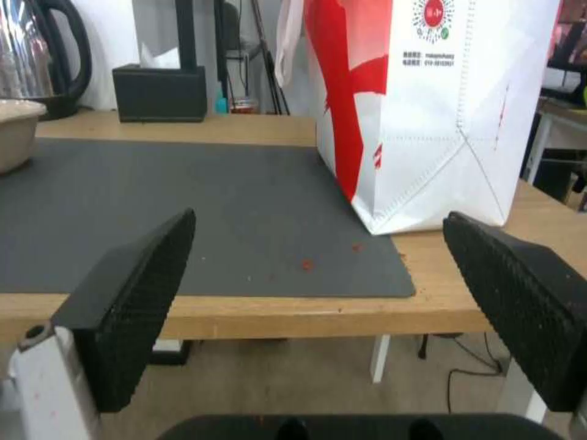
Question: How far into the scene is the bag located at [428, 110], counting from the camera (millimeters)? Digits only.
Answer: 309

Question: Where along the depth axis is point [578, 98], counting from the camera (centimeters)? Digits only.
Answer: 132.2

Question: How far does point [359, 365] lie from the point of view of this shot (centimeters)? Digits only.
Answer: 128.5

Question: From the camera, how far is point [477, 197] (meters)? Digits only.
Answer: 0.340

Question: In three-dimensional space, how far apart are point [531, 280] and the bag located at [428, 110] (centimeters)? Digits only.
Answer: 26.2

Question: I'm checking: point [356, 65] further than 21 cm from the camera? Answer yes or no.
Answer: yes

